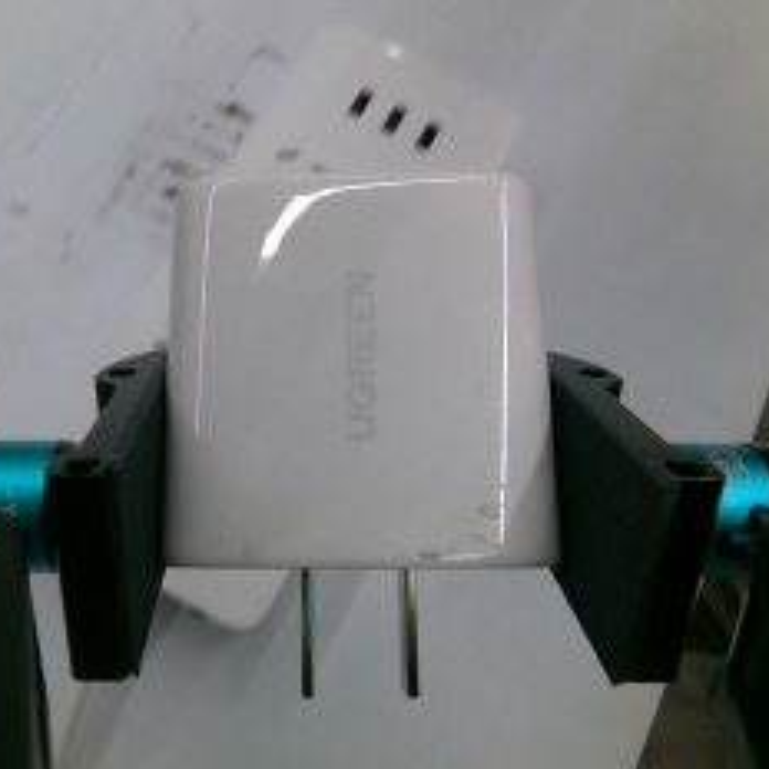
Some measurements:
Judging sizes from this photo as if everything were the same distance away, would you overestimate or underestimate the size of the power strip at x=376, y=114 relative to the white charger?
underestimate
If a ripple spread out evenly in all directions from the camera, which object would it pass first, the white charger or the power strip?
the white charger
